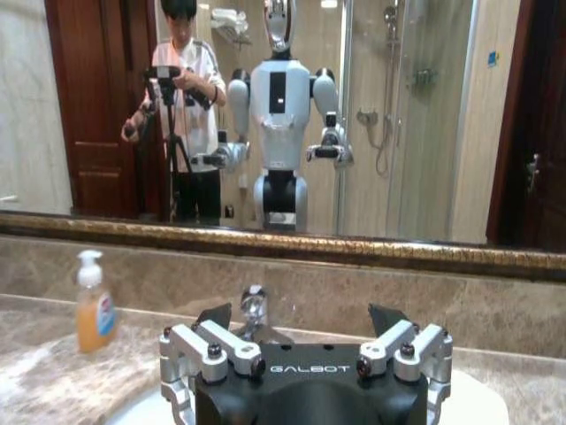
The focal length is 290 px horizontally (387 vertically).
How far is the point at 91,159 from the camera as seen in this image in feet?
7.03

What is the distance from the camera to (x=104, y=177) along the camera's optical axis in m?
2.16

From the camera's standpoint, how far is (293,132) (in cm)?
132.0

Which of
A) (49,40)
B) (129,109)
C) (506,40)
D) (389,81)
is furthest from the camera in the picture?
(389,81)

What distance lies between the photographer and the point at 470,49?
1.98m

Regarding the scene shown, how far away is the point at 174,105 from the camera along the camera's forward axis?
68.50 inches

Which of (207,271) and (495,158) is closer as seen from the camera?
(207,271)

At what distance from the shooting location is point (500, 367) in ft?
1.89

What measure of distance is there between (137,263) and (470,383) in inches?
28.45

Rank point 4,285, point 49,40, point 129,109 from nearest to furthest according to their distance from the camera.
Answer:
point 4,285
point 49,40
point 129,109

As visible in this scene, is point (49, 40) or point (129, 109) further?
point (129, 109)

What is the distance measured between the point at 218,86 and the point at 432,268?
58.29 inches

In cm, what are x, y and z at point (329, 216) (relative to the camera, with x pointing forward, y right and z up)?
(313.7, 48.4, -0.5)

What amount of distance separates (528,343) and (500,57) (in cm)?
159.3

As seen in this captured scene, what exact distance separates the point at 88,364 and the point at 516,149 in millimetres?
2004

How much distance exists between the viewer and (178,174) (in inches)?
71.86

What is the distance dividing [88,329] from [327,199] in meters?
2.68

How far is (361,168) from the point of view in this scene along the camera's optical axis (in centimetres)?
295.5

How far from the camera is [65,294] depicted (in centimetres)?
75.8

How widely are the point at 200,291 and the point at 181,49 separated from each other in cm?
146.0

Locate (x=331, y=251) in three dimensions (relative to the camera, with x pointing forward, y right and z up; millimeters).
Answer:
(620, 100, -57)

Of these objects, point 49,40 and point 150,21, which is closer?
point 49,40

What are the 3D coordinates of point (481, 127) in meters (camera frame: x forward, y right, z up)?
(1.820, 1.263, 0.423)
